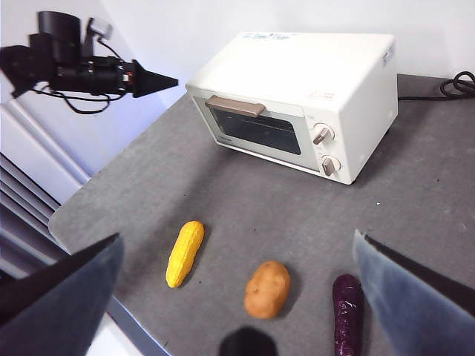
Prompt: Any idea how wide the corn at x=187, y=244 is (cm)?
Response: 4.4cm

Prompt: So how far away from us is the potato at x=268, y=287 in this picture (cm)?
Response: 9.6cm

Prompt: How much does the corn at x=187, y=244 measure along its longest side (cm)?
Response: 13.2cm

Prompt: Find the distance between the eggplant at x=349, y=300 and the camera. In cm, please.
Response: 47.4cm

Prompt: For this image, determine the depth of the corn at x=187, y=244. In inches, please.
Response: 25.1in

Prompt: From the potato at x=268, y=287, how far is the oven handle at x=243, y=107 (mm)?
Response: 538mm

